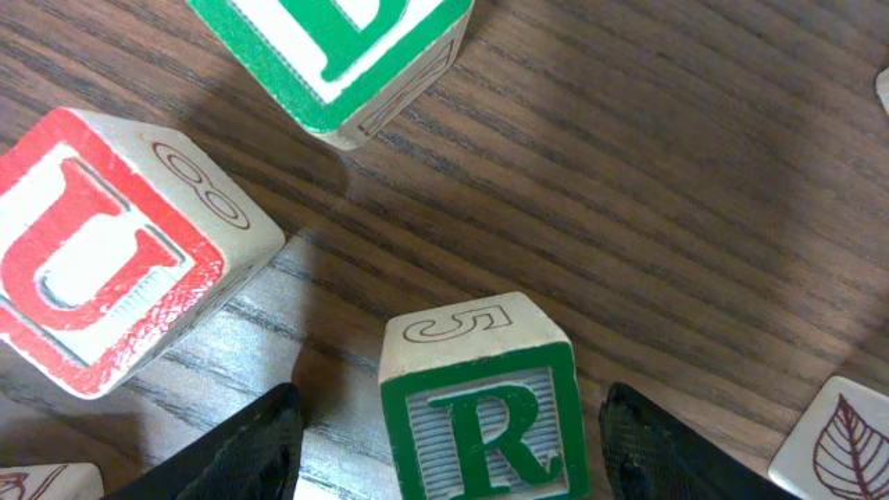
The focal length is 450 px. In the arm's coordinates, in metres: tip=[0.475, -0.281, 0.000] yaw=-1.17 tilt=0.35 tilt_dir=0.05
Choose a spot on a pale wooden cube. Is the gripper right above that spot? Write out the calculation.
Pale wooden cube: pixel (343, 56)
Going straight down, the gripper lands at: (443, 409)
Offset right in the image ≈ -0.017 m
Offset up in the image ≈ 0.063 m
Image right, in the arm's axes = (cos(yaw), sin(yaw)) = (cos(-1.17), sin(-1.17)) = (0.390, -0.921)
Image up, in the arm's axes = (-sin(yaw), cos(yaw)) = (0.921, 0.390)
Move = offset right * image right + offset up * image up = -0.017 * (0.390, -0.921) + 0.063 * (0.921, 0.390) = (0.051, 0.040) m
New position = tip + move = (0.475, -0.281) + (0.051, 0.040) = (0.526, -0.241) m
Distance to move = sqrt(0.051^2 + 0.040^2) = 0.065 m
Lined up (within 0.02 m)? 0.065 >= 0.02, so no
